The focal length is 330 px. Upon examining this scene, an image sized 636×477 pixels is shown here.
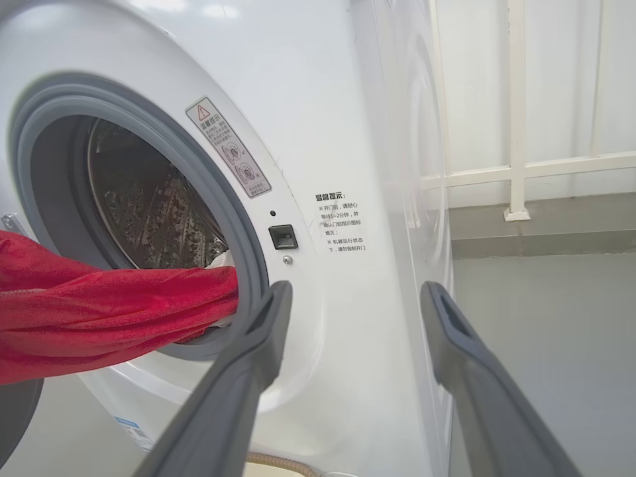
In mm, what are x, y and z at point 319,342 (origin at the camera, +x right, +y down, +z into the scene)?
(2, 92, 287)

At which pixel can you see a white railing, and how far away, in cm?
[518, 133], 74.1 cm

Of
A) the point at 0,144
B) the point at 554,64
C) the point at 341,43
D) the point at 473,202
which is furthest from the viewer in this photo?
the point at 473,202

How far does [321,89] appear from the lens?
182 millimetres

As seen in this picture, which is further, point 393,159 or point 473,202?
point 473,202

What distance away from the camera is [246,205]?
0.263 m

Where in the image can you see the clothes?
(55, 311)

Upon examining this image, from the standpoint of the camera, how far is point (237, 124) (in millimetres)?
228

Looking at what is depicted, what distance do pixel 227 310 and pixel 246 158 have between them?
0.576 feet

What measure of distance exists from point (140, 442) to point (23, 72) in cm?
58.4

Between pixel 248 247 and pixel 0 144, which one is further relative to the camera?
pixel 0 144

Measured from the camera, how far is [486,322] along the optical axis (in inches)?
26.73

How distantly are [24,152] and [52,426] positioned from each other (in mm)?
749

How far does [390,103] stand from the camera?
0.682 feet

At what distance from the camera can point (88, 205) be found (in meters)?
0.432

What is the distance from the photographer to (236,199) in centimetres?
26.6

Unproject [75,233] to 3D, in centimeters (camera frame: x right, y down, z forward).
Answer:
(-30.0, -0.6, 42.2)

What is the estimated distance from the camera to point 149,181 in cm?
58.7

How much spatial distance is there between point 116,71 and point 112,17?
36 millimetres
